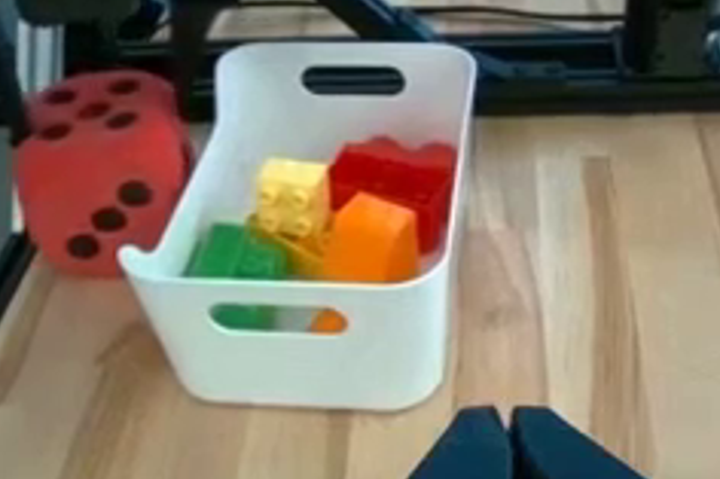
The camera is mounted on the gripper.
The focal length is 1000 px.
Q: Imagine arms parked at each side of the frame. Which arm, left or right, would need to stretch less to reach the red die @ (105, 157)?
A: left
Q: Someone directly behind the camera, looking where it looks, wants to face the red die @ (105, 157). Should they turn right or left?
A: left
